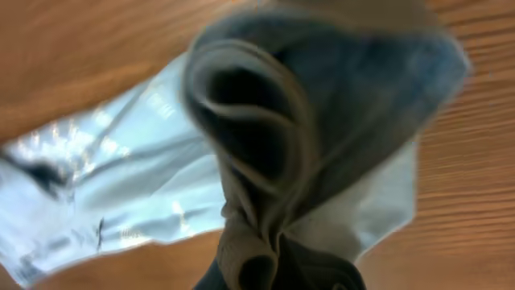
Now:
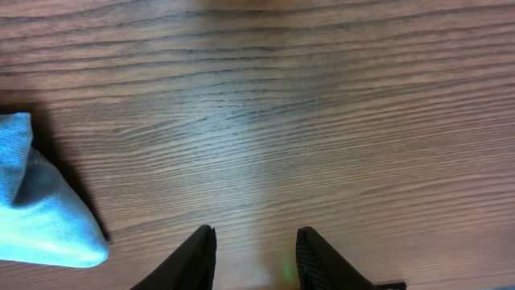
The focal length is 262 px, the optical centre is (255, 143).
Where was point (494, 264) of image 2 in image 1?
out of view
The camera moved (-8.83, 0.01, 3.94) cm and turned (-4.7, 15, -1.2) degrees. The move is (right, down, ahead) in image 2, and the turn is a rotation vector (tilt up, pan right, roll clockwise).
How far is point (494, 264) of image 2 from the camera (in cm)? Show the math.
In image 1: out of view, so can't triangulate
Estimated depth ≈ 32.0 cm
